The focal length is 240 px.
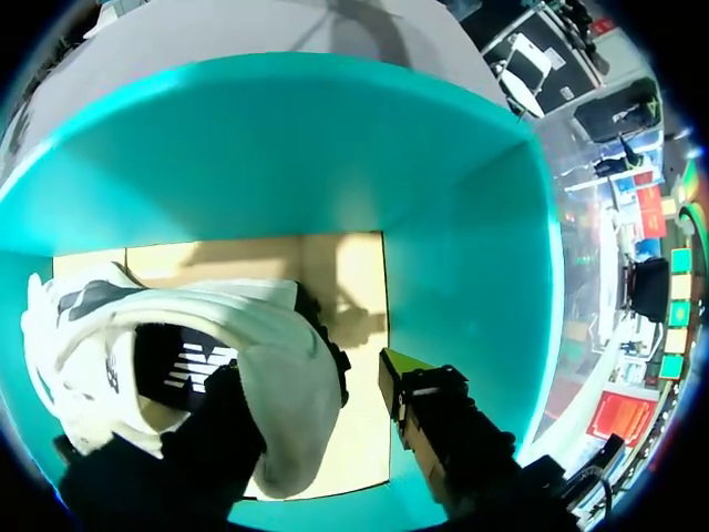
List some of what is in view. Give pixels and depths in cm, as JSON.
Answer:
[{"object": "white shoe", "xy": [278, 334], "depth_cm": 8.2}]

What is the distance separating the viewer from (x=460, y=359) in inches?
3.85

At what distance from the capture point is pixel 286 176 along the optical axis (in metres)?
0.08

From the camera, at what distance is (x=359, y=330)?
0.572 ft

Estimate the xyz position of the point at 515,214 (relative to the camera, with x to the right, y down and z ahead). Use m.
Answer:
(0.059, -0.018, 0.065)

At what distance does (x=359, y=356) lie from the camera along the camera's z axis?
17.4cm

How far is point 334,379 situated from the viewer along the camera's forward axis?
3.35 inches

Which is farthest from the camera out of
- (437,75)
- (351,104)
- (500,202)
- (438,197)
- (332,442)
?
(437,75)

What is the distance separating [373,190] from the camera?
9.7 centimetres

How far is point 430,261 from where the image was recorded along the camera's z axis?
12.2cm

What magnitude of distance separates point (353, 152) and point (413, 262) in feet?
0.29

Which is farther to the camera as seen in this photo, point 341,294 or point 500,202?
point 341,294

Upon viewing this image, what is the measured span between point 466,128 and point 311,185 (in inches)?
2.34

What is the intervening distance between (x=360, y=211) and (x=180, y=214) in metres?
0.10

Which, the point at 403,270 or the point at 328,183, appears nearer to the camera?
the point at 328,183

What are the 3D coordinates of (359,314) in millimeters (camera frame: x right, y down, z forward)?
(10, 37, 175)

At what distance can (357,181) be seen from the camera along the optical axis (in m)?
0.09

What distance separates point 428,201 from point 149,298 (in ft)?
0.46
